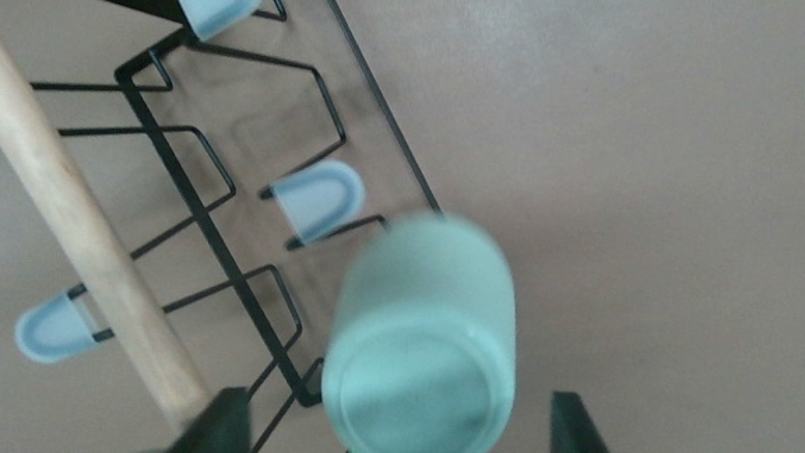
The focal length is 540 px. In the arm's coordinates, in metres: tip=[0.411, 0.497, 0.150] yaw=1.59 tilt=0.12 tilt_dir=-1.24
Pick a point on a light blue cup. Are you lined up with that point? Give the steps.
Light blue cup: pixel (419, 360)
Where the gripper would land: (408, 397)
Offset right in the image ≈ 0.004 m
Offset up in the image ≈ 0.013 m
Image right, in the arm's axes = (cos(yaw), sin(yaw)) = (cos(1.59), sin(1.59)) = (-0.019, 1.000)
Image up, in the arm's axes = (-sin(yaw), cos(yaw)) = (-1.000, -0.019)
Move = offset right × image right + offset up × image up = 0.004 × (-0.019, 1.000) + 0.013 × (-1.000, -0.019) = (-0.013, 0.004) m
Goal = tip + move = (0.411, 0.497) + (-0.013, 0.004) = (0.398, 0.501) m
Length of the move = √((-0.013)² + 0.004²) = 0.014 m
Lined up (within 0.02 m)? 0.014 < 0.02, so yes
